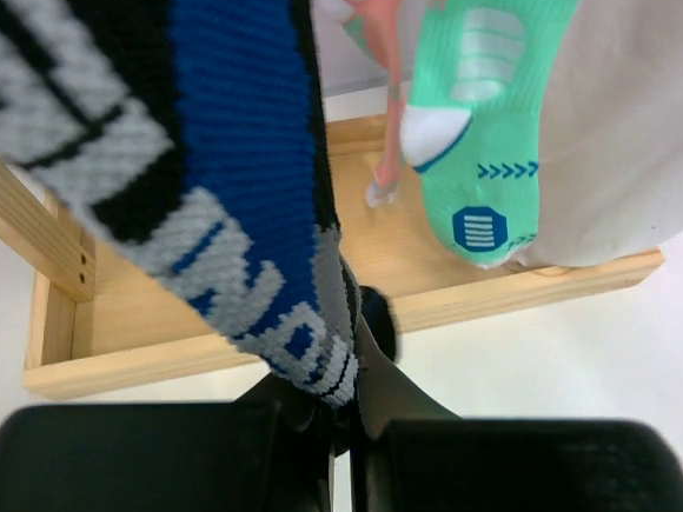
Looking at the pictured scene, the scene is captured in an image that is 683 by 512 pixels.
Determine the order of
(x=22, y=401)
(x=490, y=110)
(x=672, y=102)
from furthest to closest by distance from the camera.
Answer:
(x=22, y=401)
(x=672, y=102)
(x=490, y=110)

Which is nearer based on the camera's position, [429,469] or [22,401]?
[429,469]

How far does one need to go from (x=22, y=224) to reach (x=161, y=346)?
0.144 metres

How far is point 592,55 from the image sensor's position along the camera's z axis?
40.1 cm

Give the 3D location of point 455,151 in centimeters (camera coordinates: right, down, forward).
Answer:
(7.3, -6.7, 29.7)

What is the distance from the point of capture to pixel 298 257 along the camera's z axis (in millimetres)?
64

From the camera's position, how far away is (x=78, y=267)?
43.6 cm

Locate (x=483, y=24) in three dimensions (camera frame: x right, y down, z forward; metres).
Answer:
(0.073, -0.119, 0.237)

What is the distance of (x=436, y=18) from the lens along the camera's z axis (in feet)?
0.788

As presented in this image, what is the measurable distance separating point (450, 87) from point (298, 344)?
0.236 m

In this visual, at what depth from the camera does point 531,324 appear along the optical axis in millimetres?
442

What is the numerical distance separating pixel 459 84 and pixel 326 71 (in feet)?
1.270

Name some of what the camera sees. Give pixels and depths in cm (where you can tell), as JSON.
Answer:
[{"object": "wooden rack", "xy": [201, 352], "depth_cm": 38.3}, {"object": "socks", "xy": [224, 181]}, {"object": "teal-green sock", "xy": [478, 159]}]

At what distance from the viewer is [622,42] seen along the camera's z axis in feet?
1.216

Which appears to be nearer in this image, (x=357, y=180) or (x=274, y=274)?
(x=274, y=274)

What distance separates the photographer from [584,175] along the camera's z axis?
402mm

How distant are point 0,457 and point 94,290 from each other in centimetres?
48.2

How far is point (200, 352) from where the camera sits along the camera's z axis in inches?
15.08
